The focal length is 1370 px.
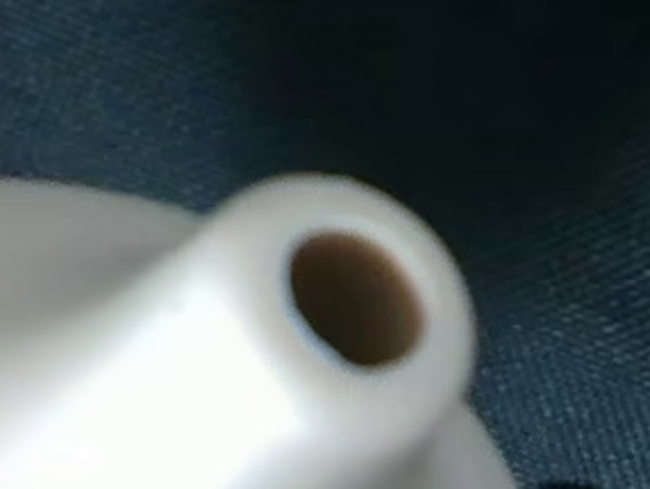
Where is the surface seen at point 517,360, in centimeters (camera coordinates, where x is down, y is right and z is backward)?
(1.8, 3.0, -21.0)

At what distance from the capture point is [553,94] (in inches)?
7.73

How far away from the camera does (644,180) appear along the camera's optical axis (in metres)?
0.201

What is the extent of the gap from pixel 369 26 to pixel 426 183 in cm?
2.4

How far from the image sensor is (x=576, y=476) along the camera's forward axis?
8.49 inches

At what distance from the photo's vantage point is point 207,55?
19.8cm

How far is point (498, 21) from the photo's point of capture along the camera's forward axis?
193 mm

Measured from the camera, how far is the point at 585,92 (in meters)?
0.196

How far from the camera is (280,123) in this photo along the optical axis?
200 mm

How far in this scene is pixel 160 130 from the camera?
0.660 feet

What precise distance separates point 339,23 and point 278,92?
0.013m

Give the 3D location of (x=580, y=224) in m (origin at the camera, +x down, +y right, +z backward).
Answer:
(-0.003, 0.038, -0.203)

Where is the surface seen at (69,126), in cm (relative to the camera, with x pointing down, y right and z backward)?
(-1.7, -3.7, -20.1)

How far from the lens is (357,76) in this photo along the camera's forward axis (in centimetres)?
19.7

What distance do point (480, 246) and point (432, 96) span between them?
24 millimetres
